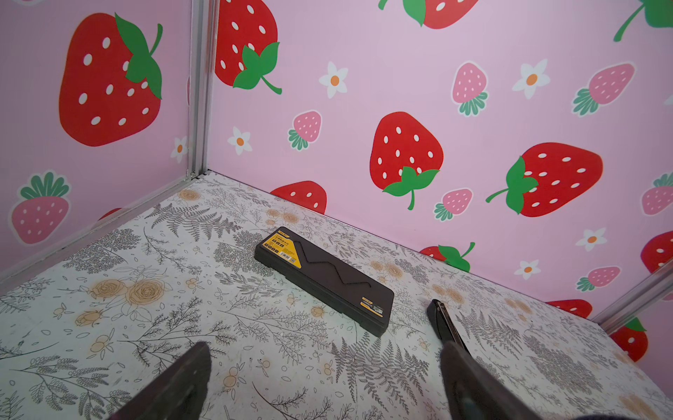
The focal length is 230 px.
Q1. Which lateral direction should the end effector move to get clear of the black case at (342, 286)?
A1. Left

Q2. Is the gap between the gripper fingertips and the yellow label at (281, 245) at most 45 cm, measured in a straight line?
A2. Yes

